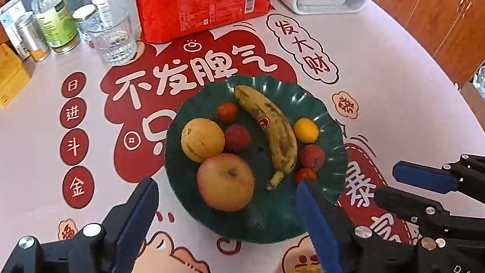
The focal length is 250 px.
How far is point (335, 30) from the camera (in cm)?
49.5
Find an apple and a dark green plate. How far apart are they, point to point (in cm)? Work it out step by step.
Apple: at (225, 177), depth ≈ 24.6 cm
Dark green plate: at (271, 218), depth ≈ 26.8 cm
Difference in the image plane ≈ 7.9 cm
Depth difference = 26.8 - 24.6 = 2.2 cm
Straight-line distance = sqrt(difference in the image plane^2 + depth difference^2) = sqrt(7.9^2 + 2.2^2) = 8.2 cm
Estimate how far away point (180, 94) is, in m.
0.379
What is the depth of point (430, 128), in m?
0.357
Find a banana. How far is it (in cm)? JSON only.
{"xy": [278, 130], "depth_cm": 30.2}
